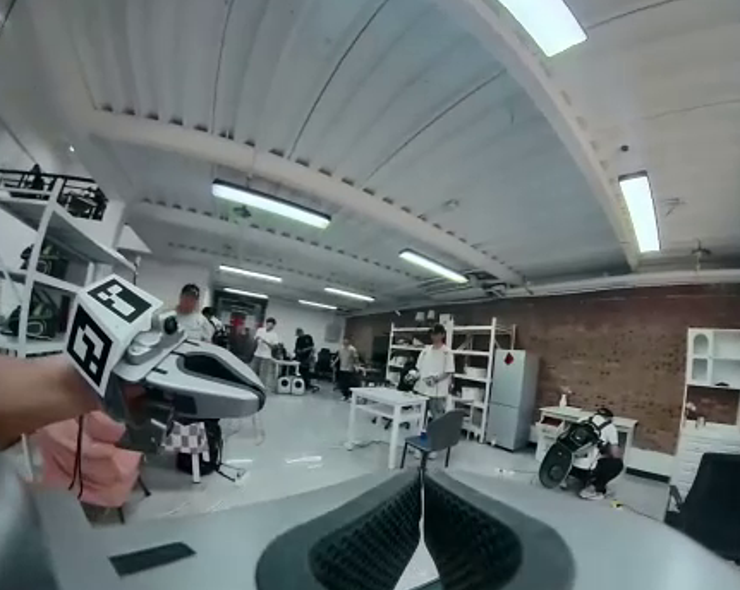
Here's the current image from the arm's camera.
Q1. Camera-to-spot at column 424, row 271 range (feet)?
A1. 24.8

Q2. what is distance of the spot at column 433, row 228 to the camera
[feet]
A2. 16.5

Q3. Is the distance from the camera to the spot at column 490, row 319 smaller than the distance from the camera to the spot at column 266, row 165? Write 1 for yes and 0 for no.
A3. 0

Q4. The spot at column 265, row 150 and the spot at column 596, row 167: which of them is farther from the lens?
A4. spot at column 265, row 150

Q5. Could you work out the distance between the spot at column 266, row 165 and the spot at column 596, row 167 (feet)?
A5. 13.8

